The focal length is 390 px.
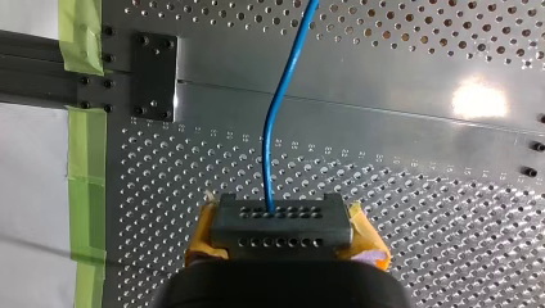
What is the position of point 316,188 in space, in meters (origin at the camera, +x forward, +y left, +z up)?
(0.471, -0.052, -0.028)

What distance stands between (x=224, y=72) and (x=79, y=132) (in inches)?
7.97

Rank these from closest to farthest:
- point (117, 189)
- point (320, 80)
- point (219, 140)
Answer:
point (320, 80), point (219, 140), point (117, 189)

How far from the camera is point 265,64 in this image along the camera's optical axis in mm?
440

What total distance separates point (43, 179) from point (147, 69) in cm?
21.1

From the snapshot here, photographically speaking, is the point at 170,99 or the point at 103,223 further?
the point at 103,223

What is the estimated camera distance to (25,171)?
1.679ft

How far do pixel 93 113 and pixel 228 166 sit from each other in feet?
0.584

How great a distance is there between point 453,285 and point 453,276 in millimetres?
14

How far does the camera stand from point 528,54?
0.406 metres

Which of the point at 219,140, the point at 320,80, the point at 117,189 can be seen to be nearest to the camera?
the point at 320,80

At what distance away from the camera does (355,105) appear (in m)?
0.441

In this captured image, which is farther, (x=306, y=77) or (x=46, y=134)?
(x=46, y=134)

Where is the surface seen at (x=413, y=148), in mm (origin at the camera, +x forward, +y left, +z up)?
(445, -160, 19)

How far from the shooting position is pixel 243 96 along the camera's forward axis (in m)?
0.452

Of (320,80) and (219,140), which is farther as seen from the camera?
(219,140)

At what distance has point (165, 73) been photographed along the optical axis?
45.1cm

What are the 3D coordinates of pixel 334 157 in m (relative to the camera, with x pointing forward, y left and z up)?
(0.459, -0.072, 0.009)

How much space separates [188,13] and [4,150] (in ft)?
1.006

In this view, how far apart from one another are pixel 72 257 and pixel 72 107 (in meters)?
0.210

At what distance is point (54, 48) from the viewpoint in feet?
1.525

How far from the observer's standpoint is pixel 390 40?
0.418 meters

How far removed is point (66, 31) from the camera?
0.451 meters
